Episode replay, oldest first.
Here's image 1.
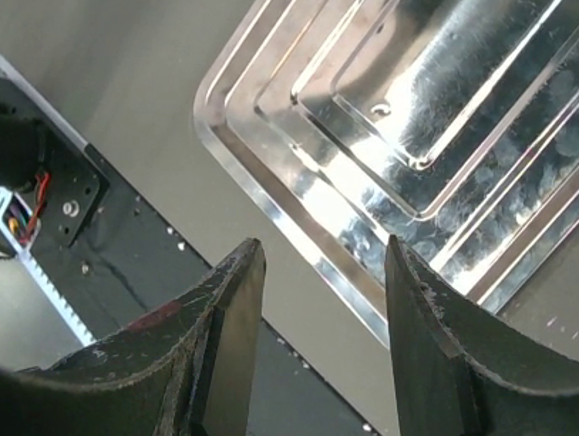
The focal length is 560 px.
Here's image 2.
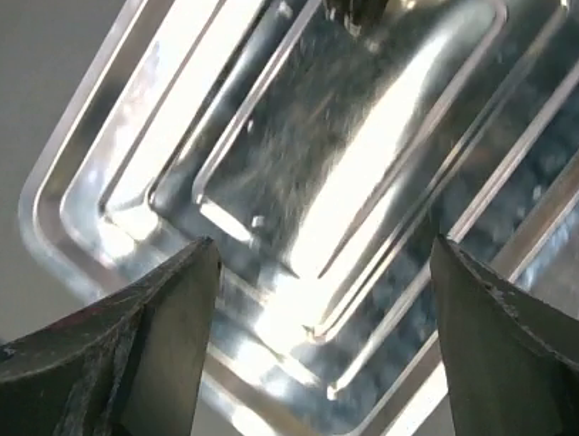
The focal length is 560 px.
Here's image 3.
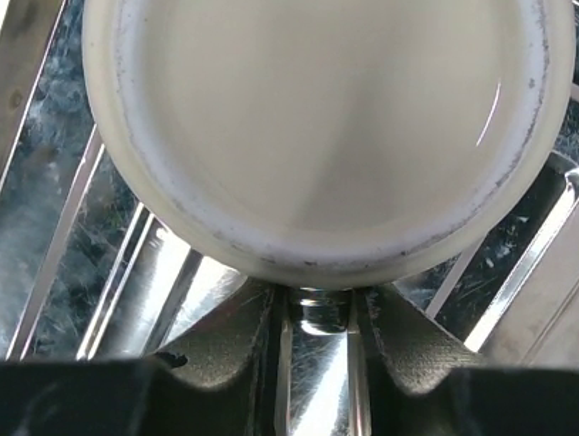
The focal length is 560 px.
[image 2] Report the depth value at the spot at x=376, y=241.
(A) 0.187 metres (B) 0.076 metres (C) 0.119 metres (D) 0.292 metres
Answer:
D
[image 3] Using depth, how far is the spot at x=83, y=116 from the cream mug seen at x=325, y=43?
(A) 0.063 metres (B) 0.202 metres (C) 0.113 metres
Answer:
C
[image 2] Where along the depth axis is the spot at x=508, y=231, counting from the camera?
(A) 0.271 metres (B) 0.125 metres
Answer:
A
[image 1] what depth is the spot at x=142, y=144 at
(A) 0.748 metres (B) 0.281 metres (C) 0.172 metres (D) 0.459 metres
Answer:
D
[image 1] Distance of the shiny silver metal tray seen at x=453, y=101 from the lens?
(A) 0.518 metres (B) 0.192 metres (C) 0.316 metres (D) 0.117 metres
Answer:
C
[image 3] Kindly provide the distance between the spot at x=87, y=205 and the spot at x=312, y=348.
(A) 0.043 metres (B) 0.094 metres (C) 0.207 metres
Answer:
B
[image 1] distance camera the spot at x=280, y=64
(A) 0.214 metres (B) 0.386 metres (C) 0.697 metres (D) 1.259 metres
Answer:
B
